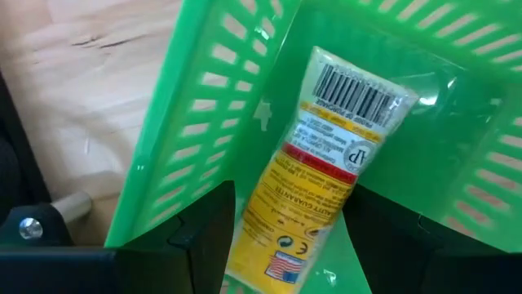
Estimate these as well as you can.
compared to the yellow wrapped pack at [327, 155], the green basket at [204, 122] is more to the left in this shot.
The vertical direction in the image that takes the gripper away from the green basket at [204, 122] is down.
